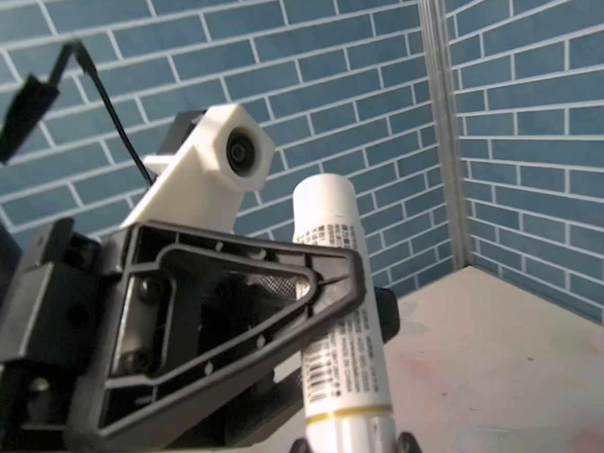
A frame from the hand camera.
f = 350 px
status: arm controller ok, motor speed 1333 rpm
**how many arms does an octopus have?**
an octopus has eight arms.

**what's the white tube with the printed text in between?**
it's between the fingers of a black gripper.

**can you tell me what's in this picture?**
a black robotic gripper is holding a white printed tube over a pale surface, with blue brick-patterned walls behind it.

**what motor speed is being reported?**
1333 rpm

**What distance is the white cylindrical plastic glue stick at pixel (342, 358) from the camera at? Answer in inches. Reply in plain English.**
Its depth is about 3.6 inches.

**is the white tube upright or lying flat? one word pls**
upright

